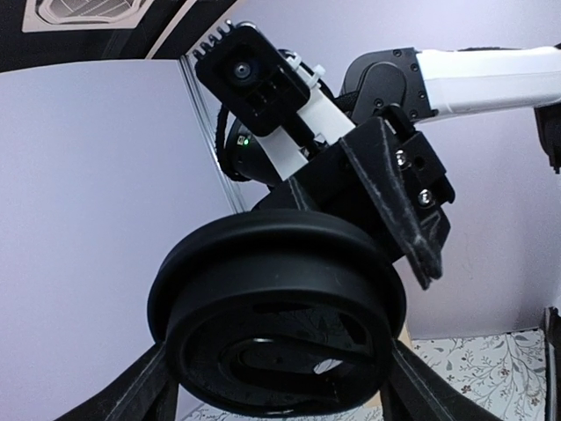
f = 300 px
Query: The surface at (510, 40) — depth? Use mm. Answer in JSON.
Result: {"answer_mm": 362}
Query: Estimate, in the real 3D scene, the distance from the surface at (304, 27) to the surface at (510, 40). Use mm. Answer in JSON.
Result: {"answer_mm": 441}
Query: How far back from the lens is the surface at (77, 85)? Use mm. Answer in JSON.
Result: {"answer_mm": 607}
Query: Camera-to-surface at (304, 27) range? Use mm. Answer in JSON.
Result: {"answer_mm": 599}
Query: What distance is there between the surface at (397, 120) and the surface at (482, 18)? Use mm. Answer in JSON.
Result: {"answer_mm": 487}
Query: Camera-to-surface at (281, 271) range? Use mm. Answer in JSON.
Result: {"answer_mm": 68}
